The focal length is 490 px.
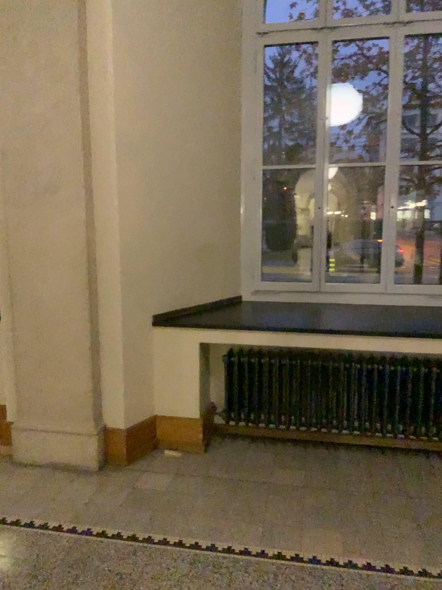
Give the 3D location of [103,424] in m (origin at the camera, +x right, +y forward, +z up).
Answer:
(-0.75, 3.18, -0.88)

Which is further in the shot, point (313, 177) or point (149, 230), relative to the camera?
point (313, 177)

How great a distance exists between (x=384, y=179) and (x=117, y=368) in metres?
2.51

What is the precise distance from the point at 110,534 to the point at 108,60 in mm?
2636

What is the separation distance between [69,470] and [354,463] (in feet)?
6.03

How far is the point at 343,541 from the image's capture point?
7.86 feet

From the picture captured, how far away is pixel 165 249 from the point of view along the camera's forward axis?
11.4ft

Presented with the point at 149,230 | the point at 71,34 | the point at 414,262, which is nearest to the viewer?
the point at 71,34

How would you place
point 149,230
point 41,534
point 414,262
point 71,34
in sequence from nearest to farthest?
point 41,534 < point 71,34 < point 149,230 < point 414,262

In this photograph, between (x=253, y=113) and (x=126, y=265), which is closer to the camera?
(x=126, y=265)

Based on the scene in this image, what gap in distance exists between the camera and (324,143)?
13.1 feet

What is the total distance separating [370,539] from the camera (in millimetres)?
2414

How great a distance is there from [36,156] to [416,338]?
2594 mm

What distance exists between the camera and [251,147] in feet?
13.3

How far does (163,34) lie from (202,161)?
890mm

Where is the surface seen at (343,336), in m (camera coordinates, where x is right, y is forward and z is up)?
(0.79, 3.14, -0.31)

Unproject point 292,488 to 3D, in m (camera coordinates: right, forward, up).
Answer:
(0.42, 2.88, -1.17)

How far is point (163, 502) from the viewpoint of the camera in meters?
2.74

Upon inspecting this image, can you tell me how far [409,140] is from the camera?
3840 mm

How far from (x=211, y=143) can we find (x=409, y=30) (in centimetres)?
169

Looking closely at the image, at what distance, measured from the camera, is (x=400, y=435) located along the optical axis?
325 centimetres

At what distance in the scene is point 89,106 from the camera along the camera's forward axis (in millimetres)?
2963

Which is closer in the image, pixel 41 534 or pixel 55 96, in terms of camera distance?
pixel 41 534
